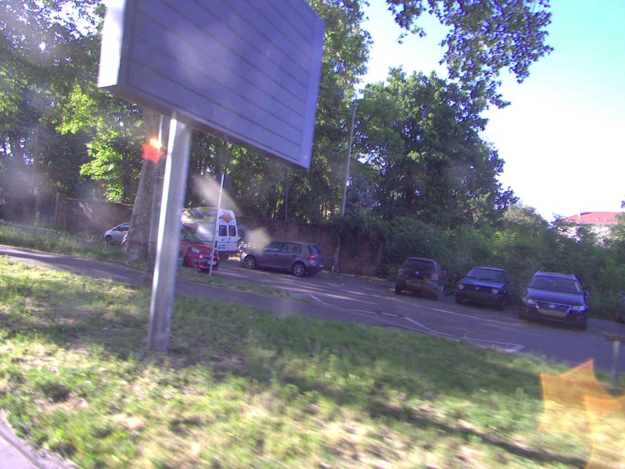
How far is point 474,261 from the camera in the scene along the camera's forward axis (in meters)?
19.2

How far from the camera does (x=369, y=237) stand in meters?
20.0

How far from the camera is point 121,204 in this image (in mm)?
30185

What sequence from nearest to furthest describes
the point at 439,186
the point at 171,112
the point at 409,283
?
the point at 171,112
the point at 409,283
the point at 439,186

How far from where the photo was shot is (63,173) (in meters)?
42.2

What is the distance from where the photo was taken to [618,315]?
13.5 meters

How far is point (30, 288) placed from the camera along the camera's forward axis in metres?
6.03

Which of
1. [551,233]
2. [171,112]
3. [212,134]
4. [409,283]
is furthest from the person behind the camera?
[551,233]

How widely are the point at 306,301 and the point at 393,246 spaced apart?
12.5 m

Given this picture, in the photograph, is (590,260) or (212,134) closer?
(212,134)

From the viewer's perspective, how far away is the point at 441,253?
20.1 metres

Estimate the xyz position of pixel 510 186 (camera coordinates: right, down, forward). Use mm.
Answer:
(31554, -7361, 62548)

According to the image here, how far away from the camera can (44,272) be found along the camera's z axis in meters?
7.96

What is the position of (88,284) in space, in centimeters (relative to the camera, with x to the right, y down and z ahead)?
(-430, 93, 727)

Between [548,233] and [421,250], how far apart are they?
6.62 m

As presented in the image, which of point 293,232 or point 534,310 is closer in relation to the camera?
point 534,310

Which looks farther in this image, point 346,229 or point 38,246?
point 346,229

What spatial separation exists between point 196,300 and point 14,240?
9026 millimetres

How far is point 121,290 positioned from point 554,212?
68.2ft

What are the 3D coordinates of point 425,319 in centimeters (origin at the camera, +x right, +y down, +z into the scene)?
(285, 208, 975)

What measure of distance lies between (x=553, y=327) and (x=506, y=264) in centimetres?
763

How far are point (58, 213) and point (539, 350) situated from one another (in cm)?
3611

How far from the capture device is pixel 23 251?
11.2 meters
